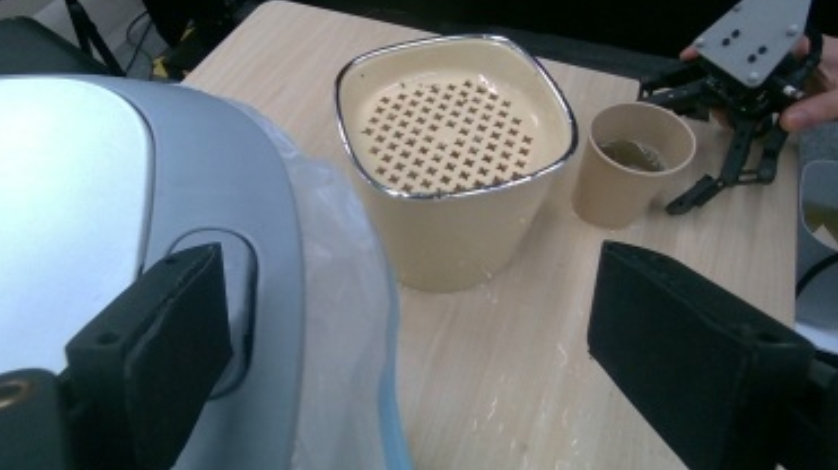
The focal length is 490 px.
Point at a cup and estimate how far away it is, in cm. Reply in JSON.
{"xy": [642, 143], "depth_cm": 39.0}
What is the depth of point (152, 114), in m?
0.14
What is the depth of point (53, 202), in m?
0.10
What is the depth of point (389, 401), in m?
0.18
